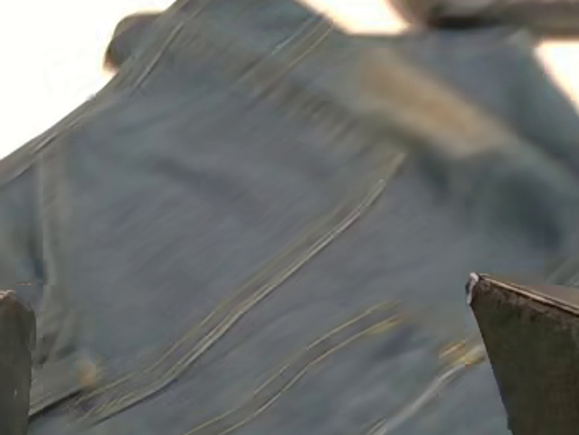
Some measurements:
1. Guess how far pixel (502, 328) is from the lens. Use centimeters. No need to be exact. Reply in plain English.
Pixel (502, 328) is at a depth of 10 cm.
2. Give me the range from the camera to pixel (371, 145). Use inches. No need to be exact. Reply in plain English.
Relative to the camera, pixel (371, 145) sits at a depth of 13 in.
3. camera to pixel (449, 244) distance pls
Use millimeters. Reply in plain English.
The distance between the lens and pixel (449, 244) is 285 mm.
